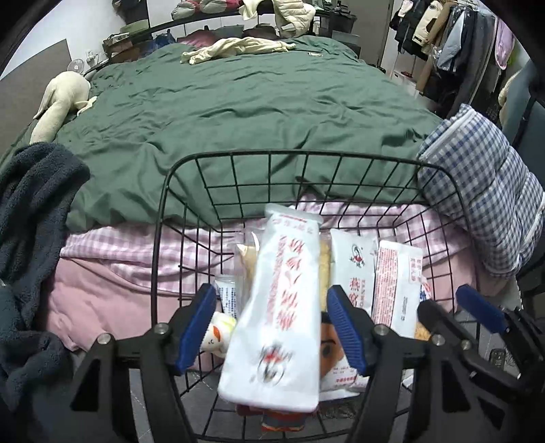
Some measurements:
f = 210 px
Estimate the camera's range to the spot at (273, 369).
(A) 48 millimeters (B) 89 millimeters
Answer: (B)
Which one's further back, the green duvet at (255, 102) or the spot at (128, 210)?
(A) the spot at (128, 210) (B) the green duvet at (255, 102)
Answer: (B)
The spot at (281, 224) is how far from the camera?
(A) 318 millimeters (B) 681 millimeters (C) 69 millimeters (D) 149 millimeters
Answer: (D)
Check the photo: how much farther is the spot at (261, 187) than the spot at (280, 390)?
(A) 175 millimeters (B) 117 millimeters
Answer: (A)
Which one is farther, camera-wise: the spot at (331, 377) or the spot at (132, 149)?
(A) the spot at (132, 149) (B) the spot at (331, 377)
Answer: (A)
Could you tell me how far apart the green duvet at (255, 102) and the spot at (273, 369) really are?
(A) 238 millimeters (B) 123 millimeters (C) 459 millimeters (D) 64 millimeters
Answer: (C)
What's the length of the vector from the spot at (331, 377) to the spot at (280, 390)?
(A) 70 millimeters (B) 115 millimeters
Answer: (A)
